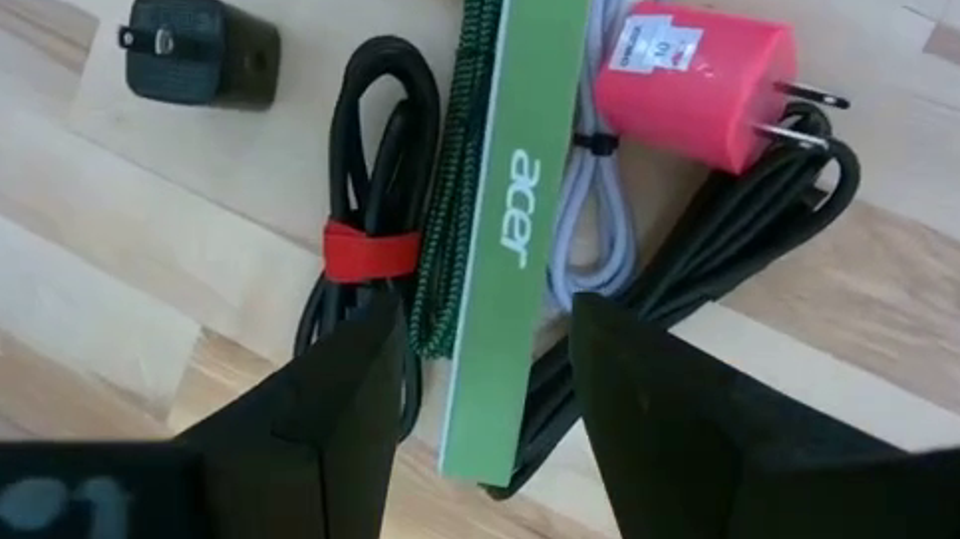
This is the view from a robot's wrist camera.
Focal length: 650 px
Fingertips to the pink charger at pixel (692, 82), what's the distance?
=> 8.7cm
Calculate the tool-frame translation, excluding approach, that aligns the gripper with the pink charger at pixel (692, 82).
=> right: 5.3cm, up: 3.1cm
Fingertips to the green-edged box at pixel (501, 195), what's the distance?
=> 2.8cm
